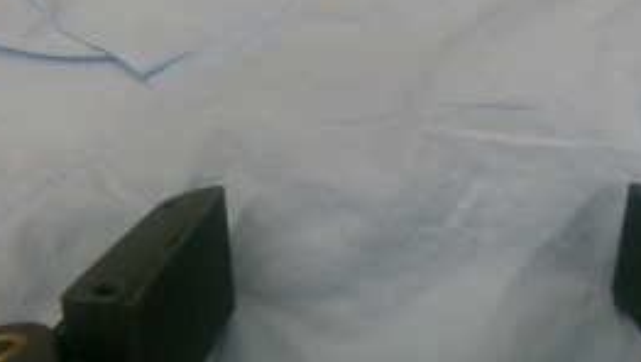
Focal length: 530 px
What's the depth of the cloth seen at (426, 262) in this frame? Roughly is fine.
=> About 10 cm.
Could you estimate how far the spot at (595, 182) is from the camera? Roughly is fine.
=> About 10 cm.
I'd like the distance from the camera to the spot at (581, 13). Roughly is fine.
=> About 14 cm.
